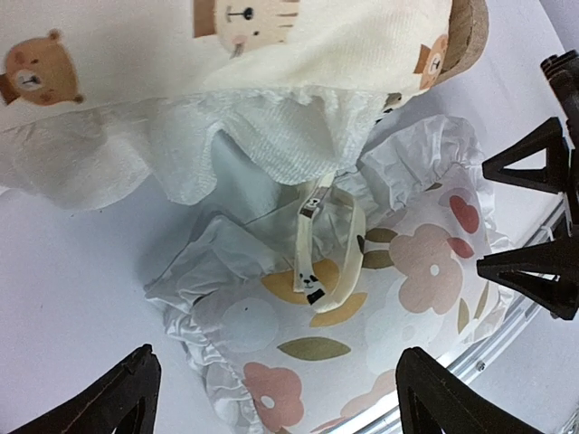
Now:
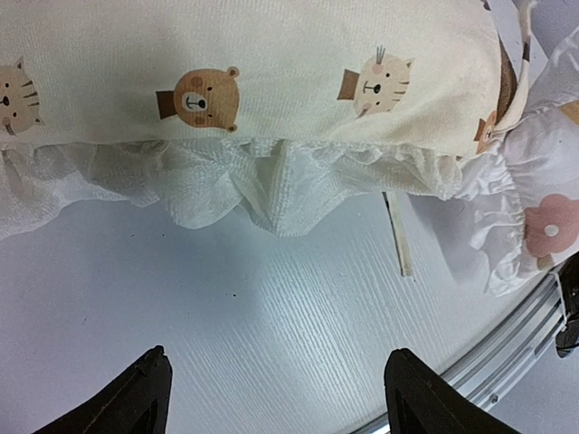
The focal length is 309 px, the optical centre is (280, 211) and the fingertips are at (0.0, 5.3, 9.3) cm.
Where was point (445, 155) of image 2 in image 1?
[368, 96]
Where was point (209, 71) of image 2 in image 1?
[28, 43]
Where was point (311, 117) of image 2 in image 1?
[170, 65]
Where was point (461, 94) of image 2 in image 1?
[393, 13]
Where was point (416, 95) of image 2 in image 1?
[319, 17]
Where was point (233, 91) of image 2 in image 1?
[64, 57]
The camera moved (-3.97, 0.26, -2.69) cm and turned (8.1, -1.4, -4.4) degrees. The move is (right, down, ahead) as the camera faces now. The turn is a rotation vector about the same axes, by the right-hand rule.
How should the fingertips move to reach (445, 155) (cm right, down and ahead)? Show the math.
Same point in image 1: (368, 96)
Lens distortion: too large to triangulate
Depth by eye ~ 13.3 cm
Right of the camera ~ 8.0 cm
Down from the camera ~ -2.7 cm
Offset = (right, down, depth) - fingertips = (8.0, -2.7, 13.3) - (0.0, 5.3, 9.3) = (8.0, -8.0, 4.0) cm
Is that point where the fingertips would close? no
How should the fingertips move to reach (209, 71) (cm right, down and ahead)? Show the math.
Same point in image 1: (28, 43)
Lens distortion: too large to triangulate
Depth by eye ~ 9.0 cm
Right of the camera ~ -2.3 cm
Down from the camera ~ -4.5 cm
Offset = (right, down, depth) - fingertips = (-2.3, -4.5, 9.0) - (0.0, 5.3, 9.3) = (-2.3, -9.8, -0.3) cm
Is that point where the fingertips would close? no
